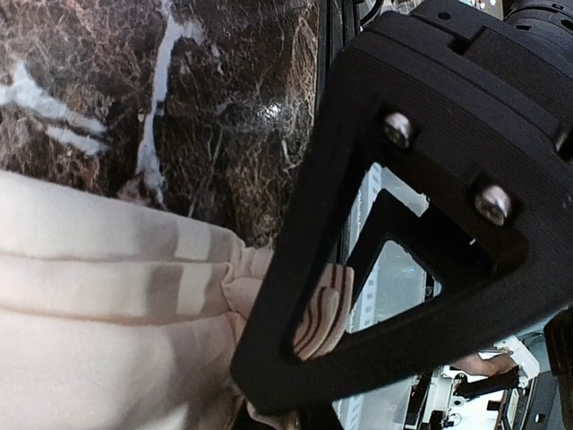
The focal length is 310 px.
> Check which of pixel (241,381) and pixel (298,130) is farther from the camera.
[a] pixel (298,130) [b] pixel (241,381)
a
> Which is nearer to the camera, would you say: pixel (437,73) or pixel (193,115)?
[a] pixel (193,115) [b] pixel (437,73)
b
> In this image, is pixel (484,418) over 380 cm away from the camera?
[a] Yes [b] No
b
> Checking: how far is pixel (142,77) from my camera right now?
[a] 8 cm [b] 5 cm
a
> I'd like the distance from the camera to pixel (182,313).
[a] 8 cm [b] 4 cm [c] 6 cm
a
